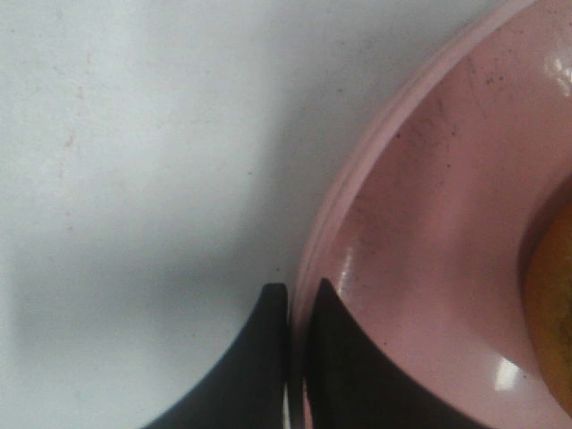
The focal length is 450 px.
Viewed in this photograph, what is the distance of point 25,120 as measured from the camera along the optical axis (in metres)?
0.107

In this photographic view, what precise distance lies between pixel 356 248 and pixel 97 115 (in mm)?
74

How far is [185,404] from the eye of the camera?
0.064 metres

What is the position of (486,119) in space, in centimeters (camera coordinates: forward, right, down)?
(11.9, 5.3, -2.1)

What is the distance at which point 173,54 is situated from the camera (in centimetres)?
11.1

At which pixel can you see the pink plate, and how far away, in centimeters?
[429, 206], 12.2 centimeters

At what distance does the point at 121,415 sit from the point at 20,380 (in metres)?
0.030

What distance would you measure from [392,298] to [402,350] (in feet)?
0.054

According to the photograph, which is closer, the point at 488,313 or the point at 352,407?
the point at 352,407

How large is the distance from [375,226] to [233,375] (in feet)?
0.204

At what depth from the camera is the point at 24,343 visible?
12.1 cm

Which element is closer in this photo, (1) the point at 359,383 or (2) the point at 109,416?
(1) the point at 359,383

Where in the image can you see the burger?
(553, 313)

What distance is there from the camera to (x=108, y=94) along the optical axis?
0.361 ft

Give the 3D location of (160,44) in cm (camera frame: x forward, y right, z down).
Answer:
(11.0, -3.1, -3.8)

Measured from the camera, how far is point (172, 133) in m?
0.115

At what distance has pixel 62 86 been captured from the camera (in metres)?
0.107

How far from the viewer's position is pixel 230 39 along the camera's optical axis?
0.371ft

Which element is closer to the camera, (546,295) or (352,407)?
(352,407)
